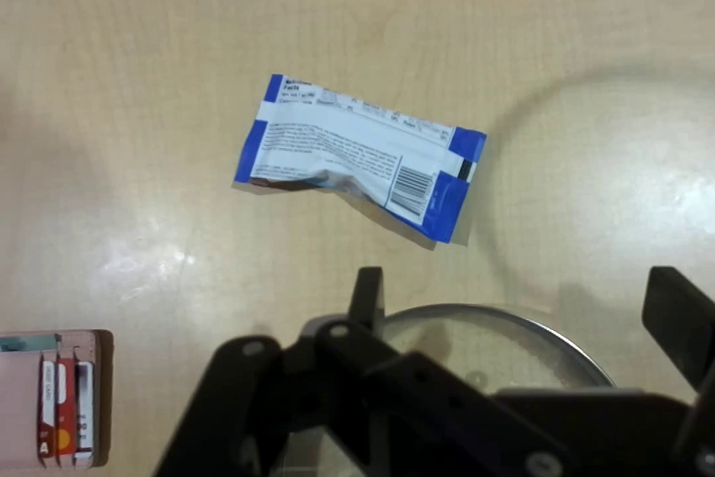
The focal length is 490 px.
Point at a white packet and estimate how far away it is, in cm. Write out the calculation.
Pixel: (344, 146)
Endpoints: (252, 125), (468, 189)
Span in pixels = √((468 - 252)² + (189 - 125)²) = 225 px
Real span ≈ 13.8 cm
Distance = focal length · real span / span in pixels = 490 · 13.8 / 225 = 30.1 cm
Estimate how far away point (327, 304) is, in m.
0.29
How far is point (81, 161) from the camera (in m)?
0.31
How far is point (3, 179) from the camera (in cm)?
31.3
